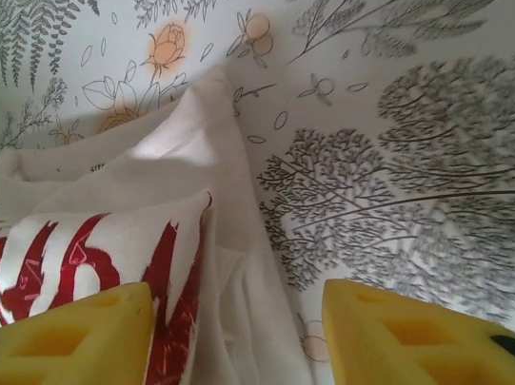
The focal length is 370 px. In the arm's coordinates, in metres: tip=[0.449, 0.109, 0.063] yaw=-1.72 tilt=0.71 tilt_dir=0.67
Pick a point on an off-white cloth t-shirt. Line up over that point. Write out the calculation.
Off-white cloth t-shirt: at (185, 149)
Where the gripper would land: (306, 257)
Gap right in the image ≈ -0.037 m
Gap up in the image ≈ 0.040 m
Image right, in the arm's axes = (cos(yaw), sin(yaw)) = (cos(-1.72), sin(-1.72)) = (-0.149, -0.989)
Image up, in the arm's axes = (-sin(yaw), cos(yaw)) = (0.989, -0.149)
Move = gap right × image right + gap up × image up = -0.037 × (-0.149, -0.989) + 0.040 × (0.989, -0.149) = (0.045, 0.031) m
Goal = tip + move = (0.449, 0.109) + (0.045, 0.031) = (0.494, 0.140) m
Distance to move = √(0.045² + 0.031²) = 0.055 m
Lined up before the move (within 0.02 m)? 0.055 ≥ 0.02, so no
